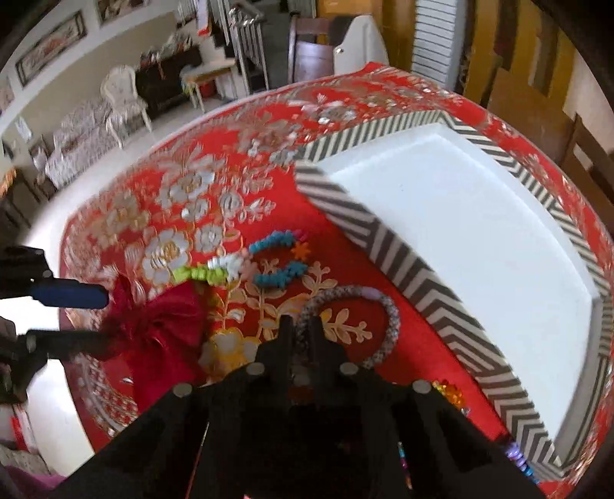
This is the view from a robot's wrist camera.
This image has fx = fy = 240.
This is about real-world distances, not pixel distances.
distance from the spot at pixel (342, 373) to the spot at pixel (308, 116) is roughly 293 mm
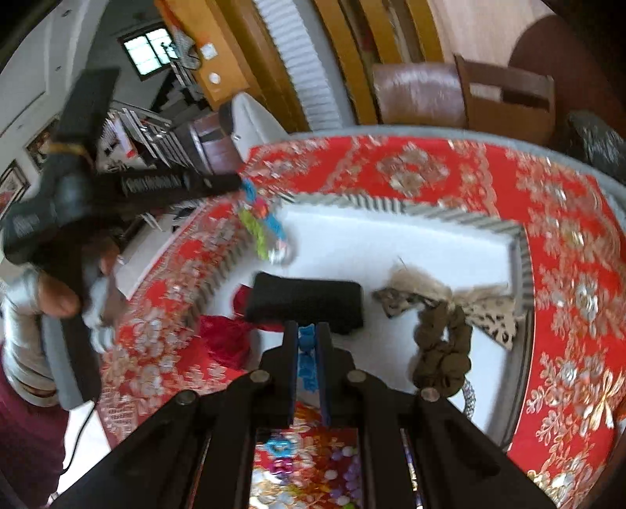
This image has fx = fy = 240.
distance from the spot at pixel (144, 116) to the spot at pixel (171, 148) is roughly 604 mm
